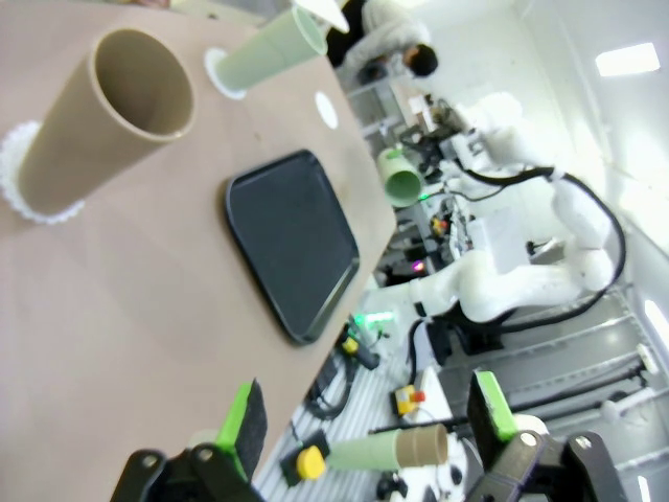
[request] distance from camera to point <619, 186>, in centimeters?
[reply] approximately 316.3 centimeters
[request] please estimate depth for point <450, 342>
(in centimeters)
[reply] approximately 304.1 centimeters
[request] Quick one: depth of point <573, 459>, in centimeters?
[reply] approximately 8.3 centimeters
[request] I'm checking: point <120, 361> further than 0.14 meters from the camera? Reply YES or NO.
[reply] YES
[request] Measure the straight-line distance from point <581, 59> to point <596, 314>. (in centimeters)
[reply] approximately 275.9 centimeters
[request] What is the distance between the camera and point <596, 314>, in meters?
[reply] approximately 3.500 meters
